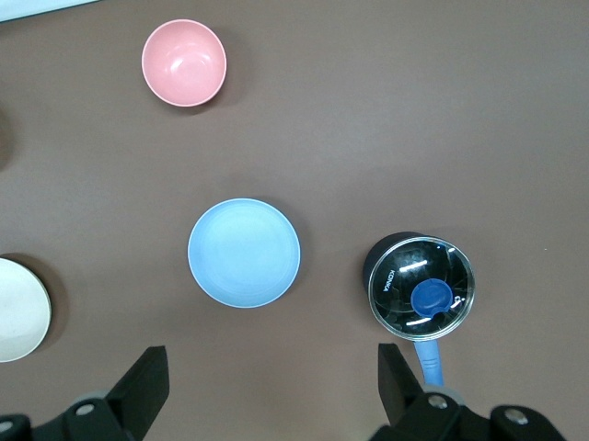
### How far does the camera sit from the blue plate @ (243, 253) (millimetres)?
650 millimetres

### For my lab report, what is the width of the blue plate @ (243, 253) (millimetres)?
199 millimetres

